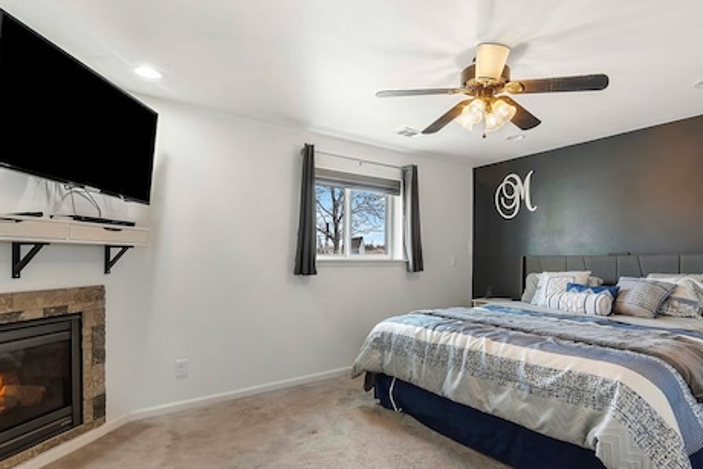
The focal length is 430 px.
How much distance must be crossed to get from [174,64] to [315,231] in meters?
1.70

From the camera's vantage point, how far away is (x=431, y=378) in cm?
268

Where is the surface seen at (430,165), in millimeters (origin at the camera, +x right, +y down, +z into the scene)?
(952, -803, 5066)

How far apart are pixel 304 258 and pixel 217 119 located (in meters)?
1.35

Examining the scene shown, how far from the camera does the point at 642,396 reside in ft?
5.51

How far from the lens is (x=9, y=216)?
2211 millimetres

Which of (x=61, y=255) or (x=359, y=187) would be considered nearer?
(x=61, y=255)

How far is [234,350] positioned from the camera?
3.66 m

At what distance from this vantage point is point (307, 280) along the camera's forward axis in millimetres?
4091

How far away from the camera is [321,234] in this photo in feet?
14.5

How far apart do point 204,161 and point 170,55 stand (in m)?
0.97

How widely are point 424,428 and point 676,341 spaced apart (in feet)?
5.39

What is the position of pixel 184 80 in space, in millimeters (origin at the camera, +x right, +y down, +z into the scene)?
(-1119, -1035, 3127)

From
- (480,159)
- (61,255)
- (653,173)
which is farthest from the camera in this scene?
(480,159)

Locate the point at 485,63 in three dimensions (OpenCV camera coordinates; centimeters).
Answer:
(75, -94, 236)

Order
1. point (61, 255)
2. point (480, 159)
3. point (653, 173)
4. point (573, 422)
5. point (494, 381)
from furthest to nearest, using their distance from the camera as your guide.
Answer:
point (480, 159), point (653, 173), point (61, 255), point (494, 381), point (573, 422)

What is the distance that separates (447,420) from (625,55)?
2507mm

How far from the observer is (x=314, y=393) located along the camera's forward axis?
367 cm

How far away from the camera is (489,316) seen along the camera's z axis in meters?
3.11

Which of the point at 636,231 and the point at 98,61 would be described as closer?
the point at 98,61

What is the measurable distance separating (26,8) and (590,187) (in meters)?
4.43

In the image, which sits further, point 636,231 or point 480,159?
point 480,159

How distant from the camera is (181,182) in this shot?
3507 millimetres
